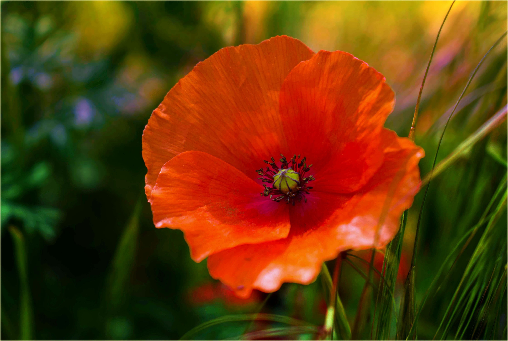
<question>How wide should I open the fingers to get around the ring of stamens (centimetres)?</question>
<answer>The width across the ring of stamens works out to 1.7 centimeters.</answer>
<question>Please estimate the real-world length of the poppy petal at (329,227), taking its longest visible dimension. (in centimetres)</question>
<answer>The estimated length of the poppy petal at (329,227) is 5.5 centimeters.</answer>
